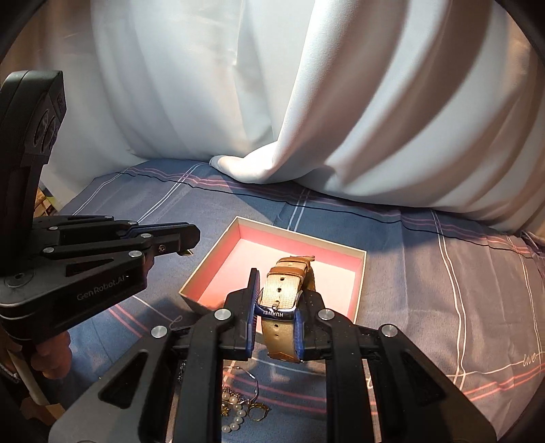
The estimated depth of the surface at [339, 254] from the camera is 11in.
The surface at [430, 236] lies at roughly 13in from the camera.
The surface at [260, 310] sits 4in from the camera.
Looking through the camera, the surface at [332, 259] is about 12in away.
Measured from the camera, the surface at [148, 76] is 12in away.
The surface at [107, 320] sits 8in from the camera.
